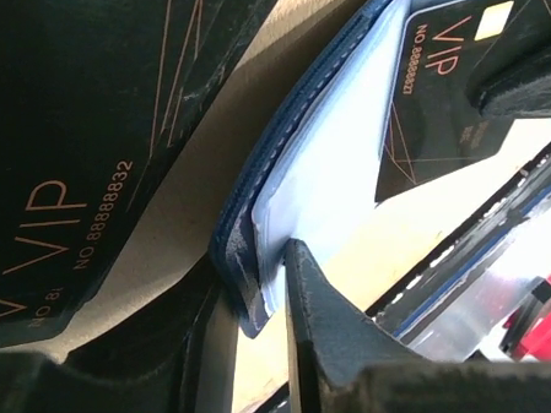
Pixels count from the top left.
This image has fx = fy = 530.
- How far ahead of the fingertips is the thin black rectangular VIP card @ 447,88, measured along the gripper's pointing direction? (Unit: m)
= 0.034
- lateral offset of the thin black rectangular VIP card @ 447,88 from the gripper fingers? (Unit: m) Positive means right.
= 0.053
